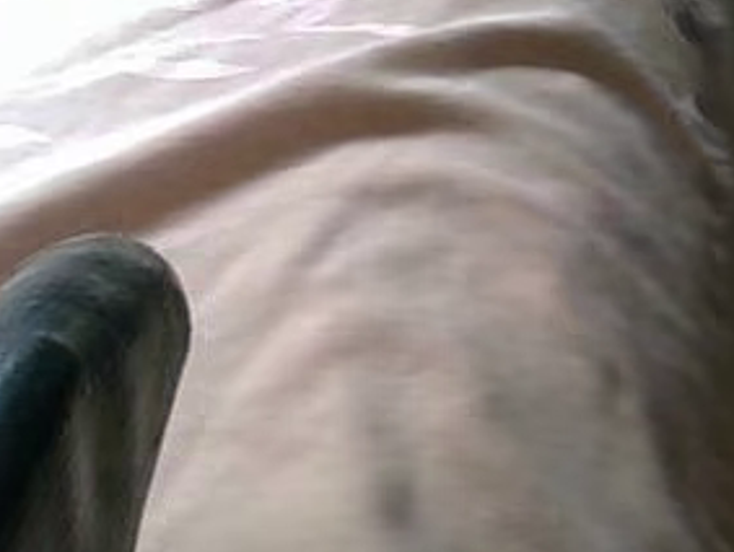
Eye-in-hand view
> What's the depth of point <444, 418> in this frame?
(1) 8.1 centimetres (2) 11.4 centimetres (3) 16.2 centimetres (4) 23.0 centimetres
3
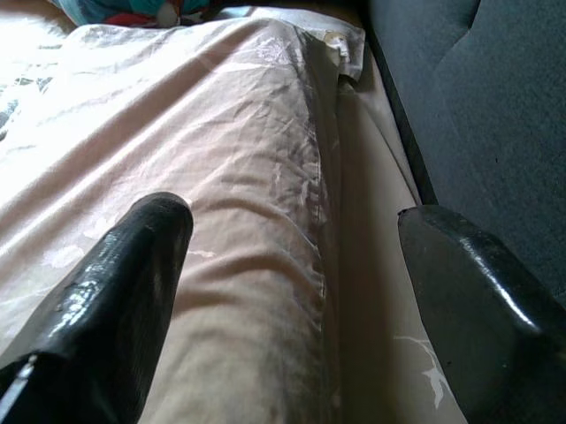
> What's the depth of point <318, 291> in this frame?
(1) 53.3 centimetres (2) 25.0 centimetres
2
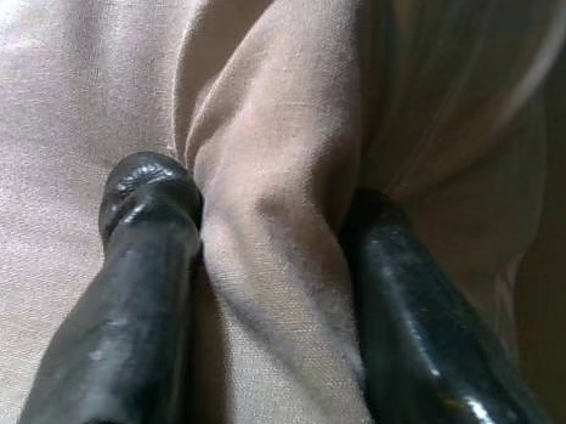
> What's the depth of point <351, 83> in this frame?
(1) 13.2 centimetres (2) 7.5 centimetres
2
